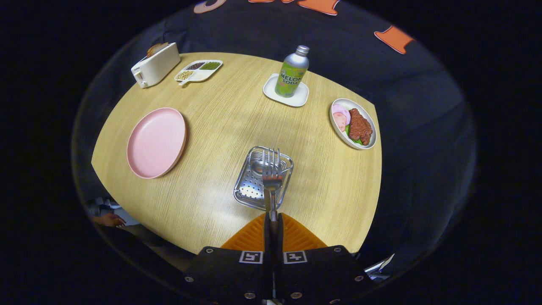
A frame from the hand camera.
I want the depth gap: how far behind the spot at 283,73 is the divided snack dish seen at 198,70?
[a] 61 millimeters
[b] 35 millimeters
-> [a] 61 millimeters
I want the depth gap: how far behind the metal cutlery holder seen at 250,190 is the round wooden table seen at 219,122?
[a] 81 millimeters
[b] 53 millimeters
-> [b] 53 millimeters
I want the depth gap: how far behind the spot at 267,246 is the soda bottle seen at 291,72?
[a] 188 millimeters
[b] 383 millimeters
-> [a] 188 millimeters
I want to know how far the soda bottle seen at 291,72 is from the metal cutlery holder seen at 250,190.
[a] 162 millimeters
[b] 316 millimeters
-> [b] 316 millimeters
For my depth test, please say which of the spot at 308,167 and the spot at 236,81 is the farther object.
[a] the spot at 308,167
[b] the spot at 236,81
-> [b] the spot at 236,81
